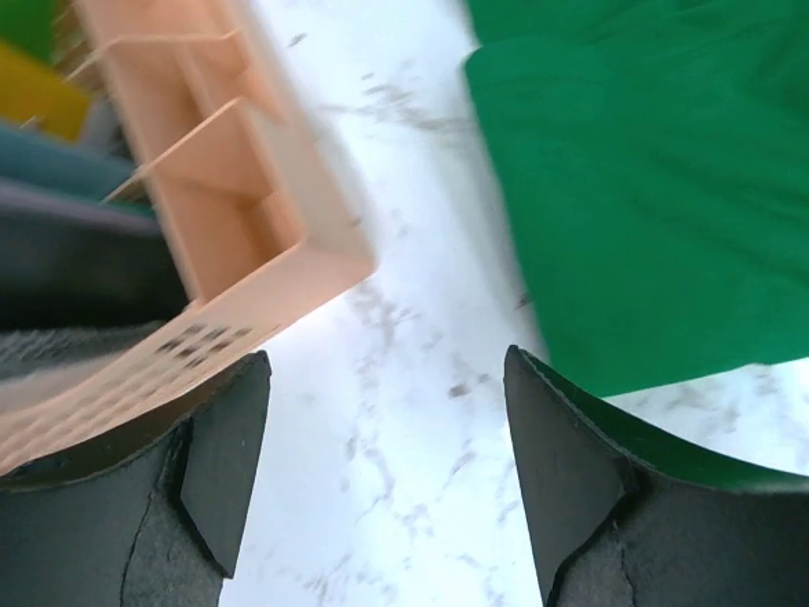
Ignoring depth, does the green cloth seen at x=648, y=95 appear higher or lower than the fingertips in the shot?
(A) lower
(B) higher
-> B
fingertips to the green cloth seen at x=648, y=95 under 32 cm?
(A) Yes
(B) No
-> A
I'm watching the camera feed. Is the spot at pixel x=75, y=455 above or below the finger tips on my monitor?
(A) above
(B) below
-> B
